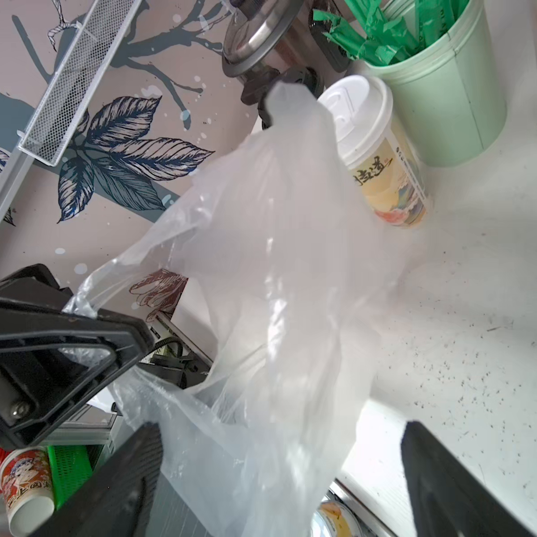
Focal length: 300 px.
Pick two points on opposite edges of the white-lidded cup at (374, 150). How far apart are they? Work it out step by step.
Physical size ≈ 17.1 cm
Opposite edges: (347, 76), (403, 226)
Size in pixels = √((403 − 347)² + (226 − 76)²) = 160 px
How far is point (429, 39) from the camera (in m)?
0.25
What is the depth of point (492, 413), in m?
0.27
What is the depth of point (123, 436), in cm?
67.4
